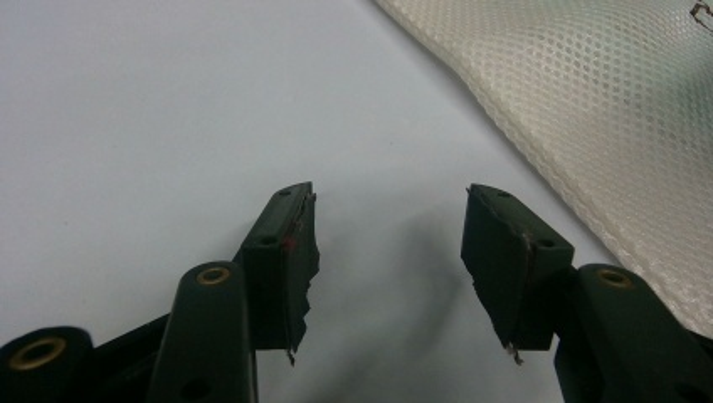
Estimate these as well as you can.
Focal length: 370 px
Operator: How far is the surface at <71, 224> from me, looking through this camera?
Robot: ~11.6 cm.
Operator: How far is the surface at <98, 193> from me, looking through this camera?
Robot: ~12.2 cm.
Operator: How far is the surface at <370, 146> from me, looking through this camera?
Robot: ~13.9 cm.
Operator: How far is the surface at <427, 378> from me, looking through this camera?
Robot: ~9.9 cm.
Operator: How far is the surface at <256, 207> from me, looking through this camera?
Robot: ~12.3 cm.
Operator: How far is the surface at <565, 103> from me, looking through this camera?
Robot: ~14.9 cm.
